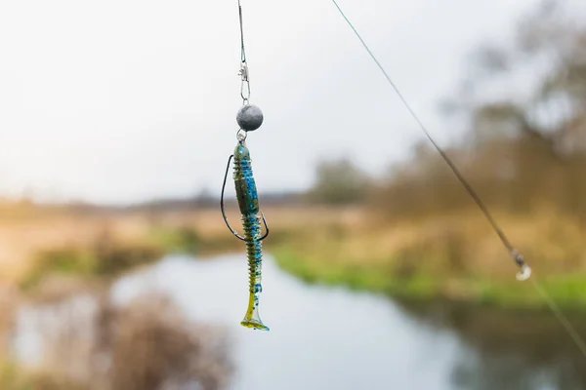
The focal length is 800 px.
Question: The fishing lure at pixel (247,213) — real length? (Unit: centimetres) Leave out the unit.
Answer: 9.3

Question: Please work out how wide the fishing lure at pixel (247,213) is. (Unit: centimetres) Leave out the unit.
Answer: 1.6

